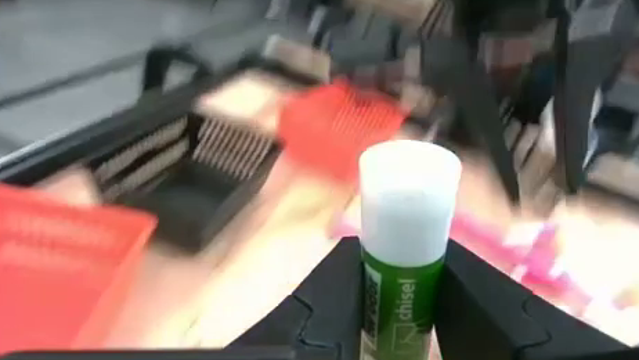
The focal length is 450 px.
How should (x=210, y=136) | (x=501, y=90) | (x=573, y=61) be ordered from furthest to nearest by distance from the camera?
(x=210, y=136) → (x=501, y=90) → (x=573, y=61)

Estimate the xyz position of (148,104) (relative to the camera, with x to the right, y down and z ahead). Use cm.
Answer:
(-19.6, -8.7, 53.6)

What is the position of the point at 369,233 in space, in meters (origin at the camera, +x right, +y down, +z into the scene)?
(0.009, 0.010, 0.082)

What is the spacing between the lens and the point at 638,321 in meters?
0.423

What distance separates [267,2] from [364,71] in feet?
14.417

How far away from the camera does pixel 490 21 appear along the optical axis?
204mm

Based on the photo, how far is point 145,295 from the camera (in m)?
0.325

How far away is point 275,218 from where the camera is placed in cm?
43.4

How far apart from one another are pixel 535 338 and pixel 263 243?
0.351 meters

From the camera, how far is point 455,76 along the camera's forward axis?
0.680ft

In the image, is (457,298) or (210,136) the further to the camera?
(210,136)

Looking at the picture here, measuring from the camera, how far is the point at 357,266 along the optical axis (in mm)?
87

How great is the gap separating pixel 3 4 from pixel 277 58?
3.153m

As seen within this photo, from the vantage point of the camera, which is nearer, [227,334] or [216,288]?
[227,334]

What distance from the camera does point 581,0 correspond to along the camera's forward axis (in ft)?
0.628

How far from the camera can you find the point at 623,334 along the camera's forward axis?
15.83 inches

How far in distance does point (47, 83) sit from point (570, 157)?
2.634m

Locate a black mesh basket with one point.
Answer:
(197, 166)
